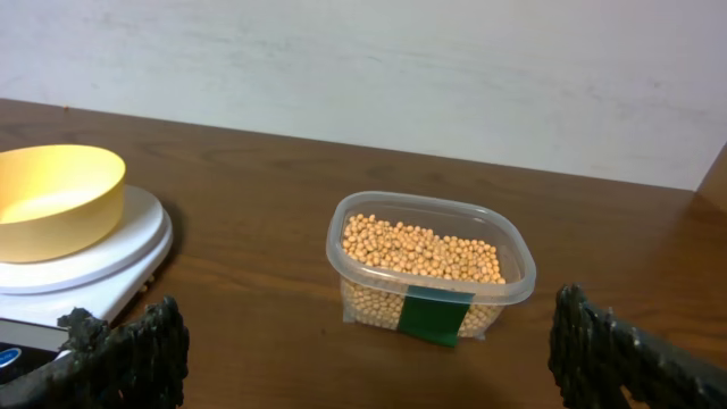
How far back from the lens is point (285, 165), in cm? About 53.0cm.
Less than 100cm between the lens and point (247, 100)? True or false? True.
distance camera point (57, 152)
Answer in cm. About 32.1cm.
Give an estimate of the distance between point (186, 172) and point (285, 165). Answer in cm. About 13.0cm.
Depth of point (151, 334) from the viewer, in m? About 0.081m.
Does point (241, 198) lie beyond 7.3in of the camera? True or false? True.
